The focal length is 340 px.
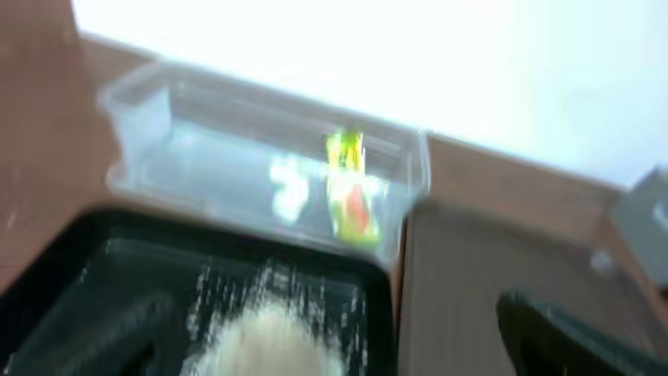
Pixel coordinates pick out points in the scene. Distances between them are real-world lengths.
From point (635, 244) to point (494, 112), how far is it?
0.29 meters

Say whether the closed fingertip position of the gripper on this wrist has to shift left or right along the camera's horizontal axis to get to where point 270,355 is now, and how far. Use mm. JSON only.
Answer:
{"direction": "left", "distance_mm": 50}

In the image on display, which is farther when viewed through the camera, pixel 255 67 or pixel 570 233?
pixel 255 67

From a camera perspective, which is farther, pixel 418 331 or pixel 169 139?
pixel 169 139

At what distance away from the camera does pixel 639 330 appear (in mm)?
376

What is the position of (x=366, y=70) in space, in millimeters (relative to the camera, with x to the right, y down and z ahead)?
(52, -203, 584)

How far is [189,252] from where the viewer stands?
0.32 m

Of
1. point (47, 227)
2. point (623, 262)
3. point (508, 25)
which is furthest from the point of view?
point (508, 25)

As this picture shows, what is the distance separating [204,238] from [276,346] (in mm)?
116

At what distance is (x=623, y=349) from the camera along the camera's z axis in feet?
0.20

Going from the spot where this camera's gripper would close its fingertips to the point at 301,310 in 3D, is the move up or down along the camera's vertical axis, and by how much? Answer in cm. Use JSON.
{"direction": "down", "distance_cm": 7.4}

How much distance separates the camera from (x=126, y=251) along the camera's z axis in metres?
0.30

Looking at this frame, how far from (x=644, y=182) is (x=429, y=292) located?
16.90 inches

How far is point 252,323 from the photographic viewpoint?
0.28 m

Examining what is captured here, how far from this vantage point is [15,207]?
31.4cm

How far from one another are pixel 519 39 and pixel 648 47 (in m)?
0.19

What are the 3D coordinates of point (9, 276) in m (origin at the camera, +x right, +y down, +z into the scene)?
(-0.259, 0.069, 0.266)

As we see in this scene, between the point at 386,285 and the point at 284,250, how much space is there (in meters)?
0.10

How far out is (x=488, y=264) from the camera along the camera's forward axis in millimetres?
401

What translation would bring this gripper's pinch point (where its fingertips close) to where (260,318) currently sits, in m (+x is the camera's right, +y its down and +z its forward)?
(-0.063, 0.075, 0.189)

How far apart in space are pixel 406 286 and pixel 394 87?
0.38 metres

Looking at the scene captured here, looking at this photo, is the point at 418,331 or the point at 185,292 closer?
the point at 185,292

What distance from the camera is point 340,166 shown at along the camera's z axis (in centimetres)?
38.7

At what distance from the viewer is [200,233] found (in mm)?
308

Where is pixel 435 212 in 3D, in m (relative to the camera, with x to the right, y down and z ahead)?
(0.133, 0.032, 0.453)

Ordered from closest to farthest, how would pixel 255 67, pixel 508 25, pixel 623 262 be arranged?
pixel 623 262 → pixel 508 25 → pixel 255 67

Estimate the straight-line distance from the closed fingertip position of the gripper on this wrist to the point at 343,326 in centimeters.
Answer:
22.1
